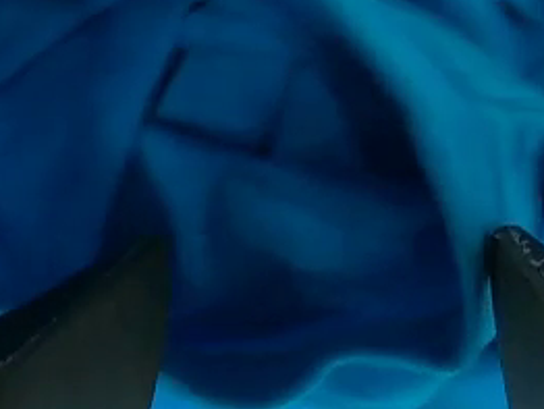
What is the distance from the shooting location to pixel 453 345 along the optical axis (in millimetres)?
165

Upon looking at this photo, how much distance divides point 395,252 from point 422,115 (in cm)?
3.2

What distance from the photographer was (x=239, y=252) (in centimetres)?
17.4

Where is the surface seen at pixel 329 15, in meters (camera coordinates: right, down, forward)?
(0.011, -0.036, 0.155)

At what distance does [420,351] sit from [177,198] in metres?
0.059

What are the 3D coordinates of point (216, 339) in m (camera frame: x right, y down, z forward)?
(-0.011, 0.028, 0.175)

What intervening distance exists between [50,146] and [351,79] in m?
0.063

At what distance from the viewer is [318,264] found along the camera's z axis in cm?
17.2

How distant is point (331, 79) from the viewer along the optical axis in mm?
168

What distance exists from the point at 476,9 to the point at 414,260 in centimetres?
5.4

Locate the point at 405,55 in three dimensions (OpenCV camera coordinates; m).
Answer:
(0.026, -0.029, 0.157)

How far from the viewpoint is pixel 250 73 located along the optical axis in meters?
0.170

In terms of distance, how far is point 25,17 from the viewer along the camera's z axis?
0.547 feet

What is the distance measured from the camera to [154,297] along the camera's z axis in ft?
0.462

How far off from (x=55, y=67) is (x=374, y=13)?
0.217 feet

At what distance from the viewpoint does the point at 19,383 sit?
0.089 meters

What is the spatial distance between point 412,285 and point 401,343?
12 millimetres

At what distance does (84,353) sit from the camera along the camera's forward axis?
0.352 feet
